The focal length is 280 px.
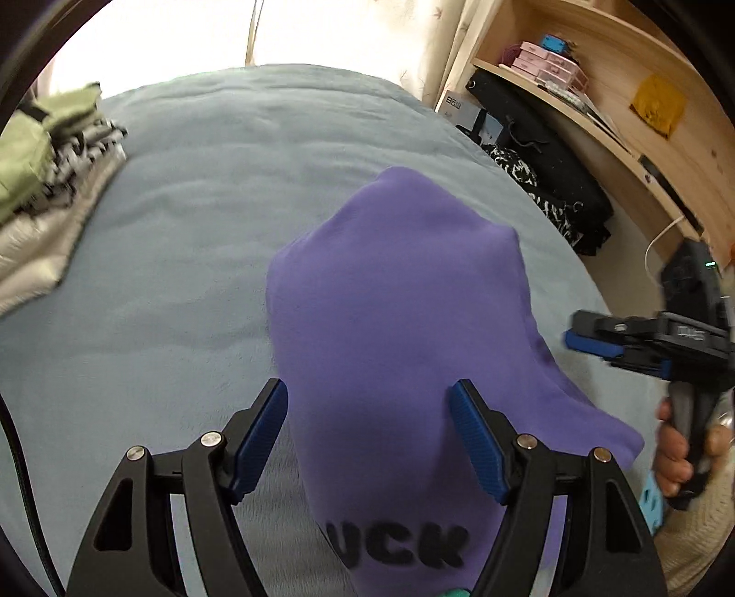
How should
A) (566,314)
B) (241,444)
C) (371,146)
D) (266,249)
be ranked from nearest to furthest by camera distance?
(241,444) → (266,249) → (566,314) → (371,146)

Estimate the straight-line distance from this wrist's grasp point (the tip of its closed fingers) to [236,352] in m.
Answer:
0.116

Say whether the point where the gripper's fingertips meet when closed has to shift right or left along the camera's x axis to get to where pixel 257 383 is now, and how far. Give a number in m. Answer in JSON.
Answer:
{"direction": "left", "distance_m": 0.078}

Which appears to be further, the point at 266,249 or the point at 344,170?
the point at 344,170

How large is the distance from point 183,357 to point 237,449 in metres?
0.149

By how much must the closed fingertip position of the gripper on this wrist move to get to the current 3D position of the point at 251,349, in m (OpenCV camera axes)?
(-0.086, -0.007, 0.069)

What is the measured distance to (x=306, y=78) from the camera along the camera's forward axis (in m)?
0.559

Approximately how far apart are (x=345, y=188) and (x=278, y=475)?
0.323m

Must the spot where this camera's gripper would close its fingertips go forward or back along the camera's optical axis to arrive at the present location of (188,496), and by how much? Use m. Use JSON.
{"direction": "back", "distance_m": 0.083}

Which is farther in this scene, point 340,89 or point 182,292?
point 340,89

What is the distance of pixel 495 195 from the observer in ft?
1.527

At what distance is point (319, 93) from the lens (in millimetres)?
511

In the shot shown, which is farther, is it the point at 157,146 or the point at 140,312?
the point at 157,146

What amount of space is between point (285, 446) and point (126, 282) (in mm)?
197

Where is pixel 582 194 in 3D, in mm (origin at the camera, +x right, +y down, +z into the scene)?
(652, -356, 616)

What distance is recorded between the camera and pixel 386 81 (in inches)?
28.35

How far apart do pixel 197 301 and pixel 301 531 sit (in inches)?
7.49

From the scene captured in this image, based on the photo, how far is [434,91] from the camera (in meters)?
0.889

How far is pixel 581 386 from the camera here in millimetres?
280

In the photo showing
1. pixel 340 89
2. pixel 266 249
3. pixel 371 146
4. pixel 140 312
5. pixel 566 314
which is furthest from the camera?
pixel 340 89

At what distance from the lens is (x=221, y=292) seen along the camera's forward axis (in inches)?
8.49

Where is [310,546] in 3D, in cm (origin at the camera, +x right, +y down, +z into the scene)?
(-3.7, 15.4, 13.6)

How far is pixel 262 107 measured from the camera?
41.1 cm

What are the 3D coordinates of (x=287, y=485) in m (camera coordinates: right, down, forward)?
(-0.052, 0.114, 0.157)

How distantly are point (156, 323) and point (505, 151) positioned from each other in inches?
41.91

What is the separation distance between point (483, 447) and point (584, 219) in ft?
2.986

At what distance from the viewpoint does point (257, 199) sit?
0.939ft
